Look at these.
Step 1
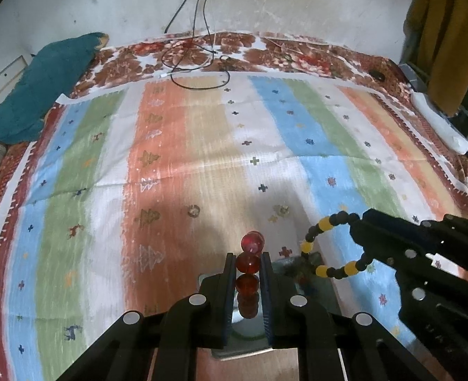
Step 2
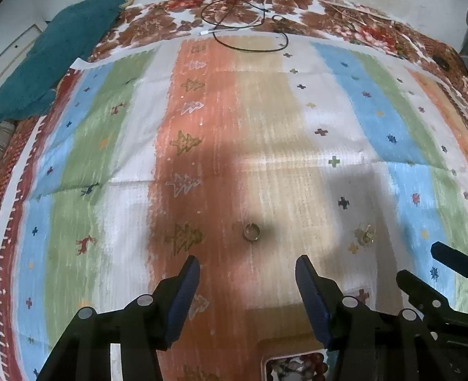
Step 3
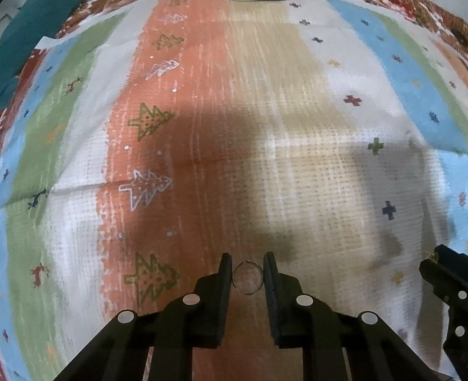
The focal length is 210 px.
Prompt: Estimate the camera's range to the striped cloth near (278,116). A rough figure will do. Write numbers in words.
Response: seventeen centimetres

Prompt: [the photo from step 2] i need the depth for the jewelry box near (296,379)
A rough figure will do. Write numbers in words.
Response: fourteen centimetres

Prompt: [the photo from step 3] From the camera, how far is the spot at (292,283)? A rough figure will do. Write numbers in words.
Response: nine centimetres

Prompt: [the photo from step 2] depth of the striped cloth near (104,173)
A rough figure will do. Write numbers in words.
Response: twenty-six centimetres

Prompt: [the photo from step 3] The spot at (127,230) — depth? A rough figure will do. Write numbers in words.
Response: fourteen centimetres

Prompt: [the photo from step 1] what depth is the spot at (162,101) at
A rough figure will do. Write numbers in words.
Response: forty-nine centimetres

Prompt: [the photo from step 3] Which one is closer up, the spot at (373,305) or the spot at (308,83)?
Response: the spot at (373,305)

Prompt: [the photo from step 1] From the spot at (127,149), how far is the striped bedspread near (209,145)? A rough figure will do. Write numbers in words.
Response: seventeen centimetres

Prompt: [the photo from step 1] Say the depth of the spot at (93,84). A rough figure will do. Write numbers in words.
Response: fifty-seven centimetres

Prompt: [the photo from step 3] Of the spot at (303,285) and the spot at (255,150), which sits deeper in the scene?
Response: the spot at (255,150)

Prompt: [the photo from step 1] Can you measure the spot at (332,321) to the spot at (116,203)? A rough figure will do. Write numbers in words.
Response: thirty-three centimetres

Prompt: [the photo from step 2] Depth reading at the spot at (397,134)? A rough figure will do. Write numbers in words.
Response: twenty-nine centimetres

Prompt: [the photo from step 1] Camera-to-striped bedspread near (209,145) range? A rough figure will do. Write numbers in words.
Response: forty centimetres

